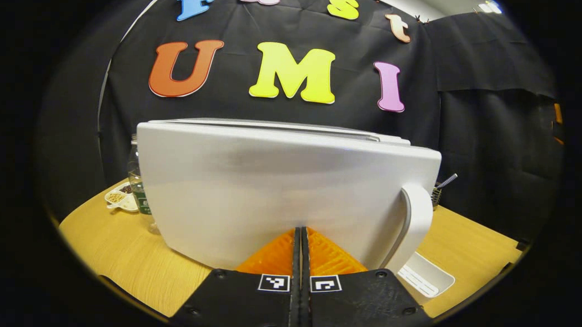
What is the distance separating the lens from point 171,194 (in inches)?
5.91

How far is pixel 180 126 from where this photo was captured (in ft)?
0.427

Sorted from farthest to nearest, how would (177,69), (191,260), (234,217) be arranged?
(177,69) → (191,260) → (234,217)

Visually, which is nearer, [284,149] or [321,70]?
[284,149]

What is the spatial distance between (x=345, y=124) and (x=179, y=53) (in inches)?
30.00

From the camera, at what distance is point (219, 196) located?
143 millimetres

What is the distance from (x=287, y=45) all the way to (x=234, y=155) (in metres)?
0.683

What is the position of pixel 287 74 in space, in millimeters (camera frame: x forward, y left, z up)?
(592, 19, 381)

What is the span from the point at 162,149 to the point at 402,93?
0.908 meters

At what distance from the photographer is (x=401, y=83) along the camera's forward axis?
25.58 inches

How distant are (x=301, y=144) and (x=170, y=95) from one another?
64.5cm

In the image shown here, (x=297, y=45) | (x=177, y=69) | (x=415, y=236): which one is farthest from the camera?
(x=297, y=45)

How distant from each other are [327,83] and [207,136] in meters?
0.631

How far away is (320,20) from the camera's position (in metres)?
0.542

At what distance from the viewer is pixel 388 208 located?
133 mm

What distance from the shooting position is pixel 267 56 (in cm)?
56.1

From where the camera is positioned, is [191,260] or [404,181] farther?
[191,260]

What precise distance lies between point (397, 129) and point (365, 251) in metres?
0.737

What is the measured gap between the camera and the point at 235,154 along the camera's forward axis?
129mm

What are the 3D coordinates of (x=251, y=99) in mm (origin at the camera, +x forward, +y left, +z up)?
(585, 146, 258)

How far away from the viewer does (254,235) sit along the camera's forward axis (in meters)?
0.153

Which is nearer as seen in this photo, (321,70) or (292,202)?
(292,202)

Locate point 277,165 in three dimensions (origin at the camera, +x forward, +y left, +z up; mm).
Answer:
(129, 10, -2)
